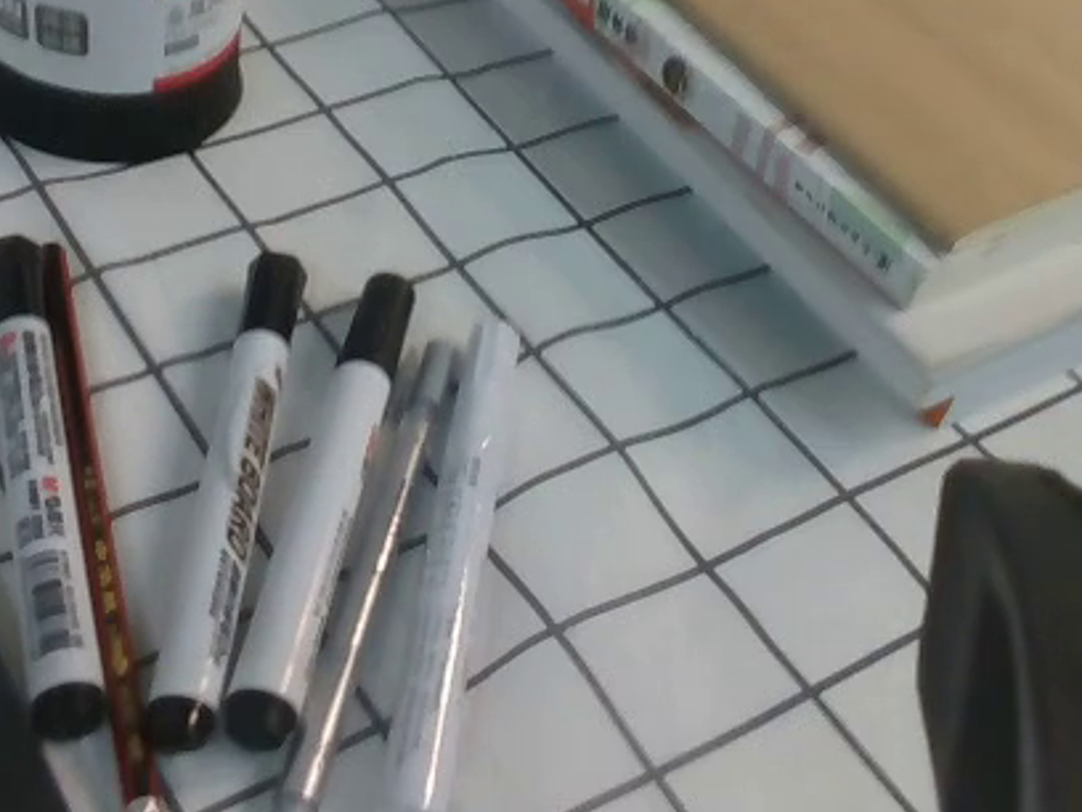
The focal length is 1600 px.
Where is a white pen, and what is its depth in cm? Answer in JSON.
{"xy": [192, 670], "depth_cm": 34.5}
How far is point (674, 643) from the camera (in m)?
0.380
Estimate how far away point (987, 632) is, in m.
0.103
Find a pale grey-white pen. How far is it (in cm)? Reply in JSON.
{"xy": [298, 797], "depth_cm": 33.4}
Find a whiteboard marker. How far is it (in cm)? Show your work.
Pixel: (57, 616)
Endpoints: (6, 491), (72, 484)
Apparent size = √((72 − 6)² + (491 − 484)²) = 66 px
Physical size ≈ 1.5 cm
Depth = focal length × physical size ÷ apparent size = 1600 × 1.5 ÷ 66 = 36.4 cm
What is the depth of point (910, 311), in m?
0.424
